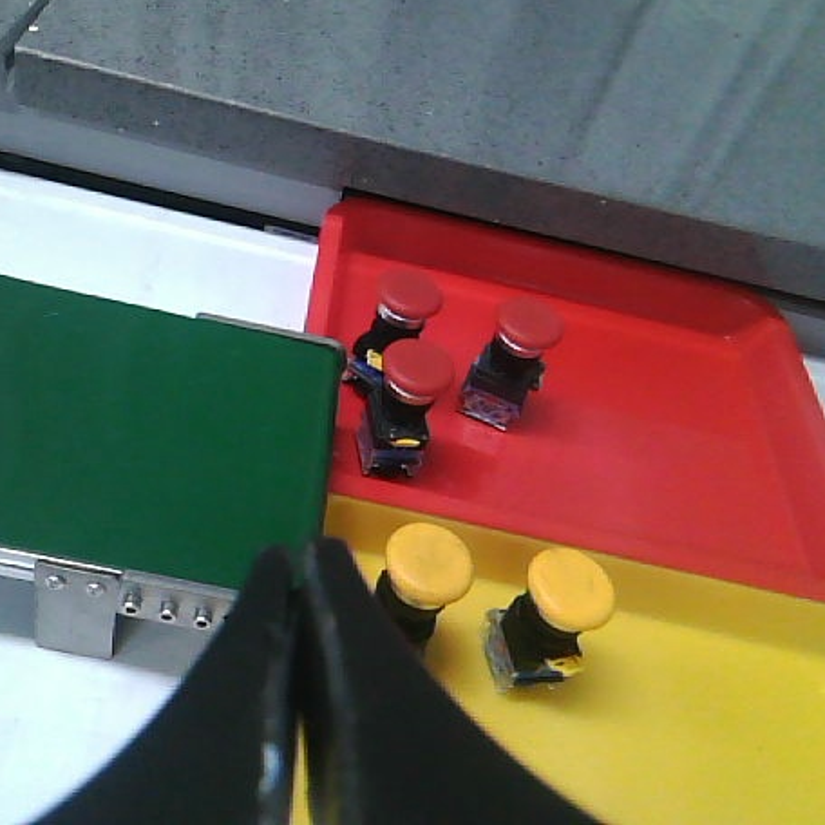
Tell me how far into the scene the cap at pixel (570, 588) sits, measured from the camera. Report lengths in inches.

Approx. 14.9 in

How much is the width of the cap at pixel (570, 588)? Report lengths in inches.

Approx. 1.4 in

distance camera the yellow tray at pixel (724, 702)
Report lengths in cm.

Approx. 43.6 cm

